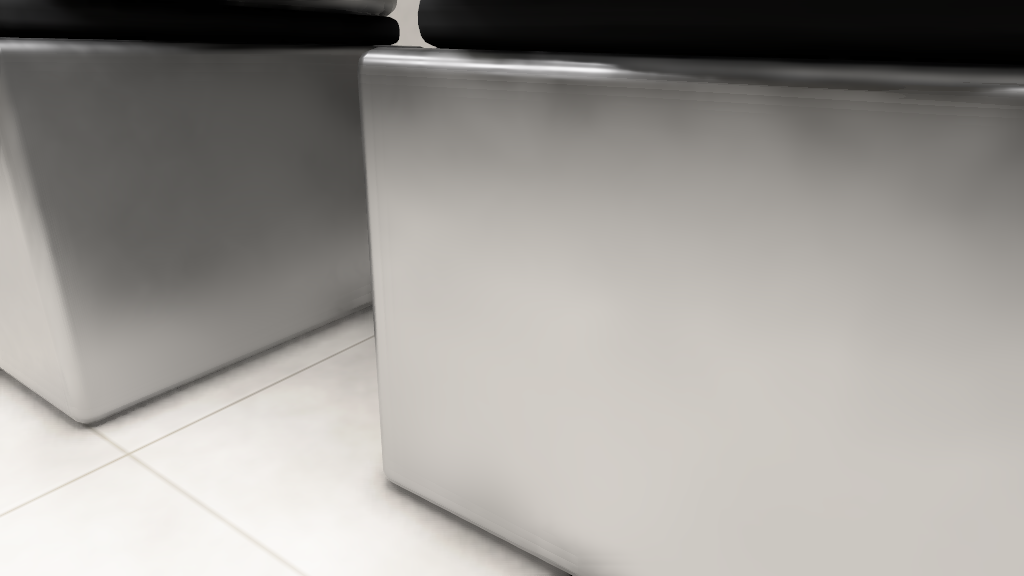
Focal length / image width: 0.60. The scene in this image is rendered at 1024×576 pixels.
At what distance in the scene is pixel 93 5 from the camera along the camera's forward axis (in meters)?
0.750

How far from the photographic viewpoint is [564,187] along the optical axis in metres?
0.474

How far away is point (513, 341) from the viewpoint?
1.799ft

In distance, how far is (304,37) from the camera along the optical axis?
1003 mm

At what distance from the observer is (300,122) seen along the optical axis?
98.1 centimetres

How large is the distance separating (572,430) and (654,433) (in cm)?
7.7

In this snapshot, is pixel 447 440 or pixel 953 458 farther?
pixel 447 440

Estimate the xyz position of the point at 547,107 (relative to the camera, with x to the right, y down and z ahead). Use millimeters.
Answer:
(26, -135, 463)

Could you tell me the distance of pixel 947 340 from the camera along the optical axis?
14.25 inches

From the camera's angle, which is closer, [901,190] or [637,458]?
[901,190]

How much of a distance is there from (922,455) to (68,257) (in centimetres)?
88.3

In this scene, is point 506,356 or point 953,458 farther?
point 506,356

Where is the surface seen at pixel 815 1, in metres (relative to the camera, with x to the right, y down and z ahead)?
(0.188, -0.178, 0.384)

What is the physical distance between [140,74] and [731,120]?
2.389 ft

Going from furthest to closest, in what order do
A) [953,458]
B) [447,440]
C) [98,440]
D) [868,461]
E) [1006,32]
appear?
[98,440]
[447,440]
[868,461]
[953,458]
[1006,32]

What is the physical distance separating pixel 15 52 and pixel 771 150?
76.7 centimetres

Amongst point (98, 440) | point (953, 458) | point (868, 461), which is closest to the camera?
point (953, 458)

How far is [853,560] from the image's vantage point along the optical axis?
17.04 inches

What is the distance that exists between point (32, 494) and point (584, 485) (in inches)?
24.67

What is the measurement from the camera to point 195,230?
34.46 inches

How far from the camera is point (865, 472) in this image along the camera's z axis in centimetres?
41.0

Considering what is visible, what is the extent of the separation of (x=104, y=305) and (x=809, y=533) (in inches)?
32.69

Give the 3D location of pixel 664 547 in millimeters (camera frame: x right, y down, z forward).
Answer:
(128, 218, 522)
